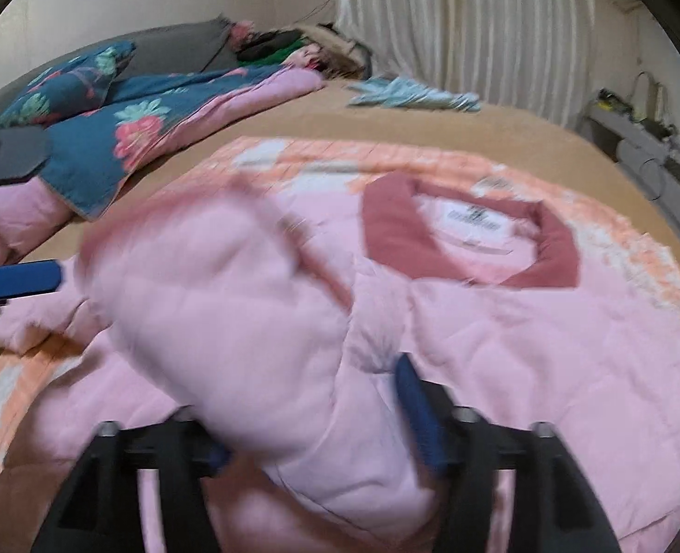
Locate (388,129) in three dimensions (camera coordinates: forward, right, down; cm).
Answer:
(57.3, 11.2, -32.9)

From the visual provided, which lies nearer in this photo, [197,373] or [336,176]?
[197,373]

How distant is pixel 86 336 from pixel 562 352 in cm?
33.9

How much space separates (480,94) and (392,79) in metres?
0.77

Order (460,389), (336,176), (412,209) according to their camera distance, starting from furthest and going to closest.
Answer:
(336,176) → (412,209) → (460,389)

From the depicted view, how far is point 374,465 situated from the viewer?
79 mm

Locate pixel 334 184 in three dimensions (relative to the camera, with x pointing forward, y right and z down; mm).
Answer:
(371, -7, -124)

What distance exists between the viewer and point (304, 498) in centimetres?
7.5

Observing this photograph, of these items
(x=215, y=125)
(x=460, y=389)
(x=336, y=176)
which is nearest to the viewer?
(x=460, y=389)

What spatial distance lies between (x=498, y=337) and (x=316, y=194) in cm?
23.6

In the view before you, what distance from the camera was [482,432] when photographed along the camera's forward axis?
0.216 ft

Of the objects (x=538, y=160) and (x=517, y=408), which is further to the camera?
(x=538, y=160)

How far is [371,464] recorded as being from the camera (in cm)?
7.8

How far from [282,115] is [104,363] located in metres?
0.80

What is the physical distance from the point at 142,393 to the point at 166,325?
101mm

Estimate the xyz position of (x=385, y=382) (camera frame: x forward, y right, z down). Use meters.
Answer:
(0.109, 0.019, 0.043)

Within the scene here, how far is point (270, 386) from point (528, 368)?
12.8cm

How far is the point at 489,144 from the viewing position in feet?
1.76

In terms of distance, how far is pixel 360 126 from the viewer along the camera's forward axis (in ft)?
1.95

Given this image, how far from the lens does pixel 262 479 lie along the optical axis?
11.0cm

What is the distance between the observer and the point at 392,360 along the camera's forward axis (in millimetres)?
117

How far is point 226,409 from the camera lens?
74 mm
